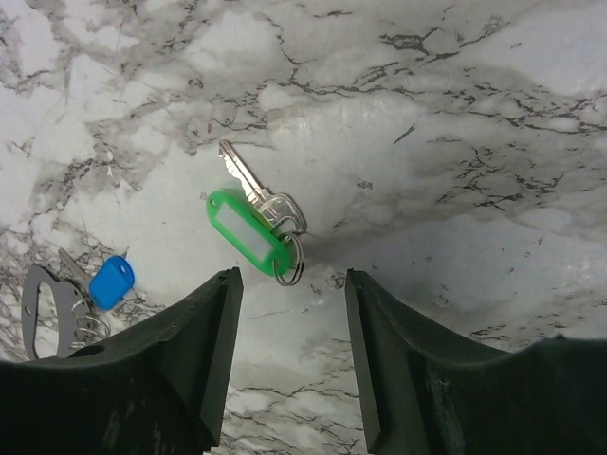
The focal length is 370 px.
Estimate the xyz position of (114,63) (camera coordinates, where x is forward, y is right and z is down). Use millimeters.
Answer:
(176, -92, -79)

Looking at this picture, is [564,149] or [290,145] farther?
[290,145]

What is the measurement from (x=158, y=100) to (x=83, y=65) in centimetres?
5.1

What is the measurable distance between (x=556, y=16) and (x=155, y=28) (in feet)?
0.488

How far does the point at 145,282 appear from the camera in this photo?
0.218 metres

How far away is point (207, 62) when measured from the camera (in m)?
0.153

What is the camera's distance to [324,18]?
0.127 meters

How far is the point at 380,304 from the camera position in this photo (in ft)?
0.328

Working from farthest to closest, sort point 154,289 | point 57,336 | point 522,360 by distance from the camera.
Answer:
point 57,336 → point 154,289 → point 522,360

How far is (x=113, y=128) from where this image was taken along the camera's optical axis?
19.0cm

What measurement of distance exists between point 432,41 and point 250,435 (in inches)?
8.76

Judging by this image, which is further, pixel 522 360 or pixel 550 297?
pixel 550 297

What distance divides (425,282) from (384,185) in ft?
0.131

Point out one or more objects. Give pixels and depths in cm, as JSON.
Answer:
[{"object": "green key", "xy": [248, 233], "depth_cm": 16.5}]

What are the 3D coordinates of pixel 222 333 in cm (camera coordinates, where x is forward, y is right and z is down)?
(12.0, -2.7, 3.3)

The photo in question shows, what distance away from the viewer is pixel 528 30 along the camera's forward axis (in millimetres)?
104

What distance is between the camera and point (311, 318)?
6.75 inches

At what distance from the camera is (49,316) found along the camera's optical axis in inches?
11.31
